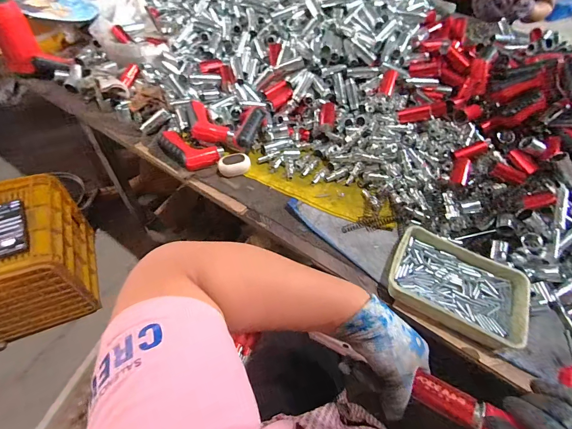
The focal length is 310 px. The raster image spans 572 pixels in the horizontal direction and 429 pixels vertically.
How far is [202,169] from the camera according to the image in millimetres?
644

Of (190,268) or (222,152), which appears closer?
(190,268)

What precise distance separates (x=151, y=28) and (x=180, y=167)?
466 mm

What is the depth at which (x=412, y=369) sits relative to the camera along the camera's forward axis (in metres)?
0.319

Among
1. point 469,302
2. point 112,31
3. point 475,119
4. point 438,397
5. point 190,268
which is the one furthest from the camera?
point 112,31

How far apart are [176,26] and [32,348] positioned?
1117 mm

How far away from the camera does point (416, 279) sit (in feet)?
1.717

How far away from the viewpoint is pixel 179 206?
1.106 metres

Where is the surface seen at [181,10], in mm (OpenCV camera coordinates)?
(-291, -567, 869)

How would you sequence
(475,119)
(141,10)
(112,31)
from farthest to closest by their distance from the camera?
(141,10) → (112,31) → (475,119)

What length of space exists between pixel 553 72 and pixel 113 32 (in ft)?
3.253

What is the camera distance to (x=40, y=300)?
85.7 cm

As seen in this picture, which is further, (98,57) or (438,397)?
(98,57)

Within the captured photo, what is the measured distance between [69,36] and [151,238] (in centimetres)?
67.2

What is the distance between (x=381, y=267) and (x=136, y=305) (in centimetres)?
40.5

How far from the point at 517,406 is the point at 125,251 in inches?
49.23

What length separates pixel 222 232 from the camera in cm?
114.4

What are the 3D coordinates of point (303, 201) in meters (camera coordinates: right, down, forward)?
(0.035, -0.027, 0.620)

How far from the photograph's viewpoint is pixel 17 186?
2.900ft

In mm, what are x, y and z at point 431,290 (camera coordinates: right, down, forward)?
(238, 125, 513)

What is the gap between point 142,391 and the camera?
19.1cm

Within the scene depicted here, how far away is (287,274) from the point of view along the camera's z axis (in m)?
0.327

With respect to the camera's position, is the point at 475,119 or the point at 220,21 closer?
the point at 475,119
